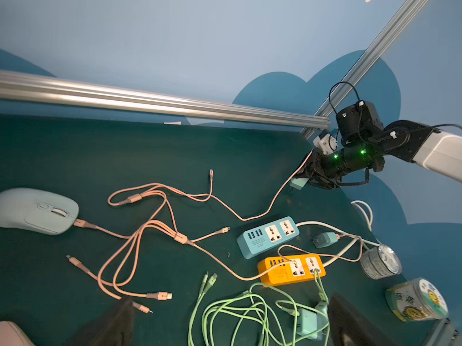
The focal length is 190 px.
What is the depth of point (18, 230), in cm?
28.3
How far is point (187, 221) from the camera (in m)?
0.396
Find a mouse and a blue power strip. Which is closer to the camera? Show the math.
Mouse: pixel (31, 209), depth ≈ 27.8 cm
Blue power strip: pixel (273, 233), depth ≈ 43.2 cm
Depths: 27.8 < 43.2
Closer to the camera: mouse
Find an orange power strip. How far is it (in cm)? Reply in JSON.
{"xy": [291, 273], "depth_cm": 39.7}
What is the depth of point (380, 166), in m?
0.379
